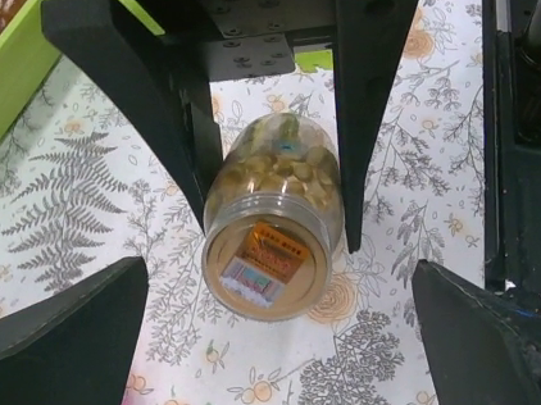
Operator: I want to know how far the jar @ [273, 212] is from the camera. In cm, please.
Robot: I'd estimate 14.8 cm.
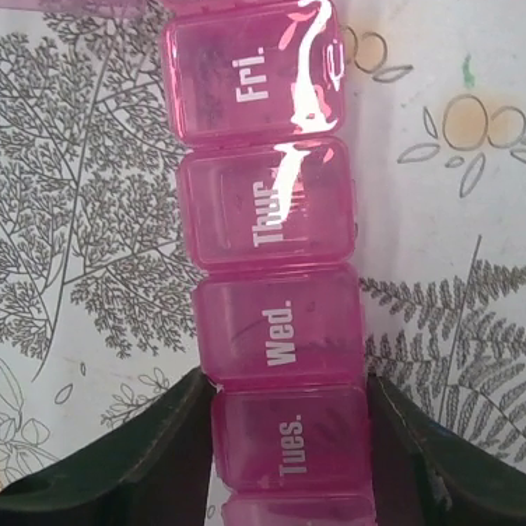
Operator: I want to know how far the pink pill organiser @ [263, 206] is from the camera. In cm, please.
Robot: I'd estimate 12.3 cm.
